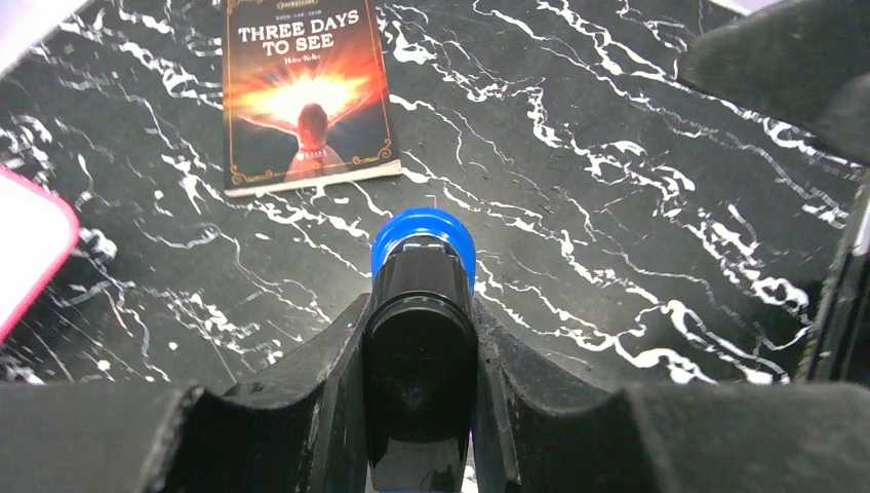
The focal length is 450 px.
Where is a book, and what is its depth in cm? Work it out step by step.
Location: (306, 92)
Opposite edges: (224, 99), (388, 97)
Span in pixels = sqrt((388 - 224)^2 + (99 - 97)^2) = 164 px
Physical span ≈ 14.4 cm
Depth = focal length * physical span / span in pixels = 450 * 14.4 / 164 = 39.5 cm
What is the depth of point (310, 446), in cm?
6.7
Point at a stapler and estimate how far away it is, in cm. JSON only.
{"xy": [423, 231], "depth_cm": 14.8}
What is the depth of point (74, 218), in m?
0.294
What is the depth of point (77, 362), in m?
0.316
